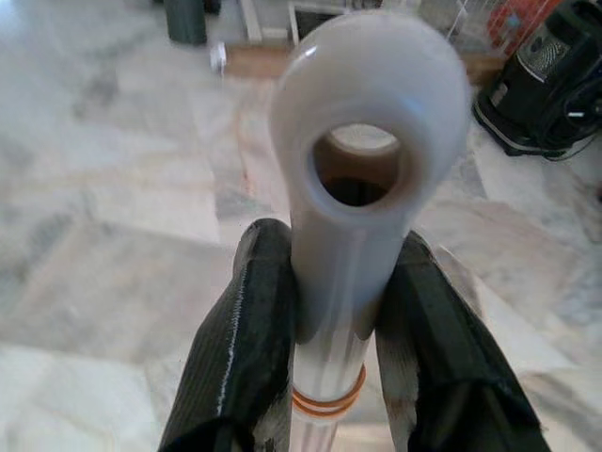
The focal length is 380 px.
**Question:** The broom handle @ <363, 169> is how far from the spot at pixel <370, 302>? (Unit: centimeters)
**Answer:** 3 cm.

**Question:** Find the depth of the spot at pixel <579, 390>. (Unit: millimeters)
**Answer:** 880 mm.

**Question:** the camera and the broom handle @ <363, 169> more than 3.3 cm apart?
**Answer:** Yes.

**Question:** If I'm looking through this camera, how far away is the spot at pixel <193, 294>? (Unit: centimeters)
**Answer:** 86 cm.

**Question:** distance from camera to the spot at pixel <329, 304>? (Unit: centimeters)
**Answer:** 8 cm.

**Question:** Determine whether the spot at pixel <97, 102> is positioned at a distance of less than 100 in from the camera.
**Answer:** Yes.

